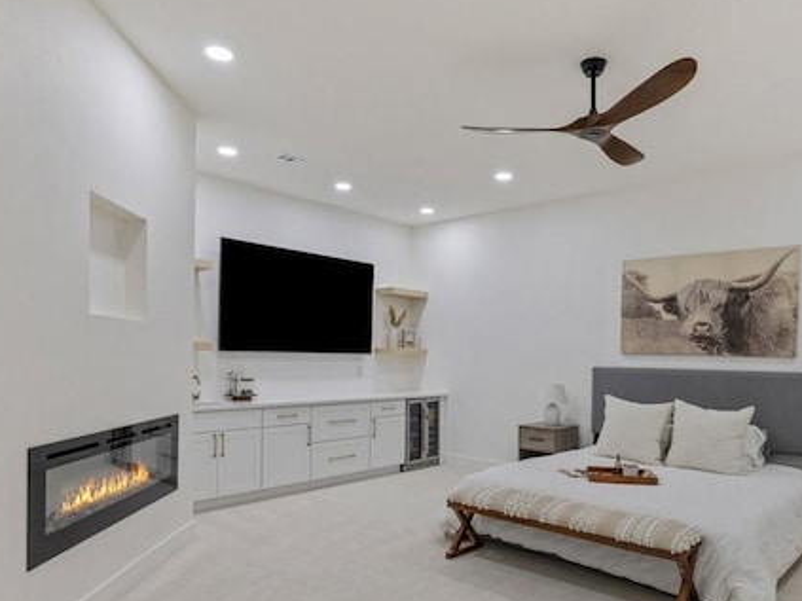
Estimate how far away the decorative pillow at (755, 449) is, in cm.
421.1
